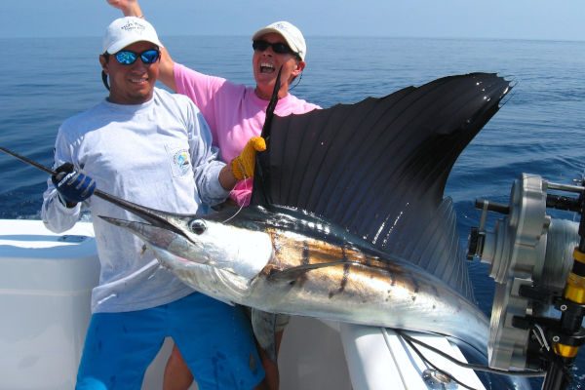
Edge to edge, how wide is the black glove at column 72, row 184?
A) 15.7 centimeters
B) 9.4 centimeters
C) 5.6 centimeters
B
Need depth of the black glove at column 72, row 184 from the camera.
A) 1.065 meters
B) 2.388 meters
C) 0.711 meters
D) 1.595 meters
B
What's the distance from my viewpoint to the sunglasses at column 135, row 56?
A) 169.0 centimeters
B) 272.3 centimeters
B
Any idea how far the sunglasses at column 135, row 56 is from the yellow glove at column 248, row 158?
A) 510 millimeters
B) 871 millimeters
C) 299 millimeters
A
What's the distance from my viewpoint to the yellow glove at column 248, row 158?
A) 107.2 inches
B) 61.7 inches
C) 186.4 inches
A
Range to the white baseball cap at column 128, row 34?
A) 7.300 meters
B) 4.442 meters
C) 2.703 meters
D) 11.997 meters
C
